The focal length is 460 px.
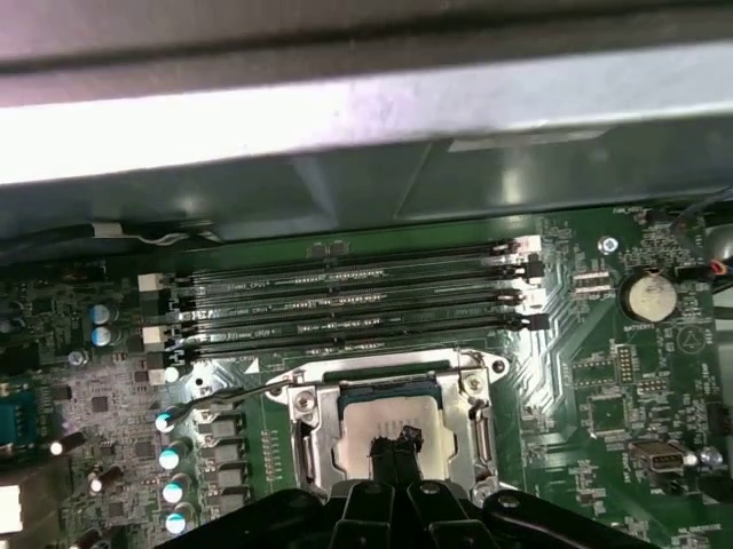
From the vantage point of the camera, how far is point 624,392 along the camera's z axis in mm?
194

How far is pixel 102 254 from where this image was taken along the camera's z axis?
0.627ft

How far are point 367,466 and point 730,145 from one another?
159 mm

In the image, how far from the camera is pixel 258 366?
0.632ft

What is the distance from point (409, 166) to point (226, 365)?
0.429 feet

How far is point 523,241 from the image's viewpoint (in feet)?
0.580

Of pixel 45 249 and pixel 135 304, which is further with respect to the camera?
pixel 135 304

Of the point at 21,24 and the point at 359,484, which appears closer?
the point at 21,24

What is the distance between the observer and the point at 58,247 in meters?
0.162

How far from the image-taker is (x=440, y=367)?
0.191 m

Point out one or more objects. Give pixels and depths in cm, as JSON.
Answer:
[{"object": "coin battery", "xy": [648, 297], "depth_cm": 18.8}]

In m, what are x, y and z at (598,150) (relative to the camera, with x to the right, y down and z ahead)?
(0.053, -0.029, 0.101)

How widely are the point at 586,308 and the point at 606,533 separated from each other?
11.8 cm

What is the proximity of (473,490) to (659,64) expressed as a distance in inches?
7.10

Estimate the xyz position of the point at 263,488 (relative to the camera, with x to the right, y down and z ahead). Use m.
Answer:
(-0.043, 0.089, 0.192)

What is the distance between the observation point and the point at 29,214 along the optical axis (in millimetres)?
120

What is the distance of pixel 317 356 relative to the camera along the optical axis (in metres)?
0.192

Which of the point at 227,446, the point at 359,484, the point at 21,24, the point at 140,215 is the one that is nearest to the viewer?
the point at 21,24
